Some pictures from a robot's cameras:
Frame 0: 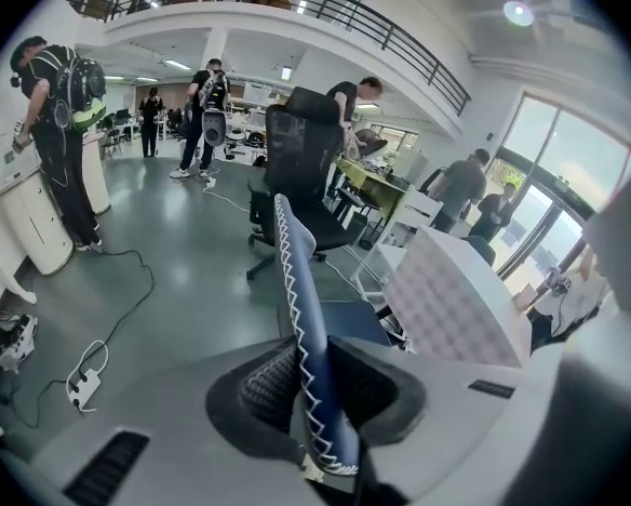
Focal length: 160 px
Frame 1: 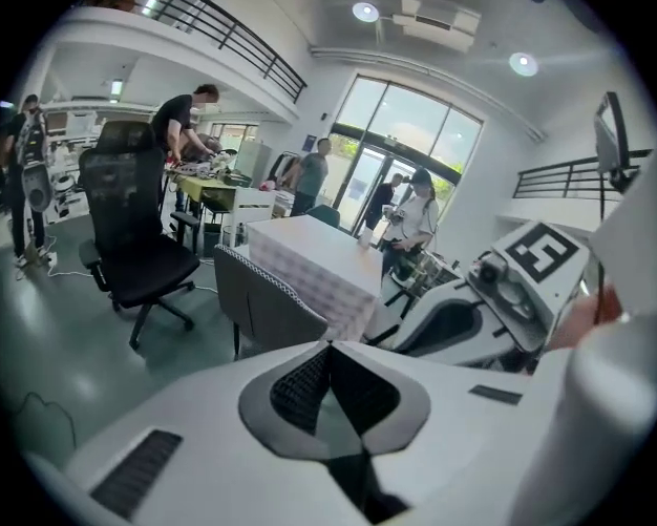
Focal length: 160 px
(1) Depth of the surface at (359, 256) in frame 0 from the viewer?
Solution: The depth is 1.681 m.
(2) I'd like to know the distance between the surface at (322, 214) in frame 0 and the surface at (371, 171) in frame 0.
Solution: Around 0.944 m, point to point.
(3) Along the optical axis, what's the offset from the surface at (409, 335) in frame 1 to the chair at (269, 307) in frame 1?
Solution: The chair at (269, 307) in frame 1 is farther by 0.267 m.
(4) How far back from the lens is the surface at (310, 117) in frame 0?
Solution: Its depth is about 0.825 m.
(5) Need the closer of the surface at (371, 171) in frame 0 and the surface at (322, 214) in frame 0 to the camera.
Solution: It looks like the surface at (322, 214) in frame 0 is nearer.
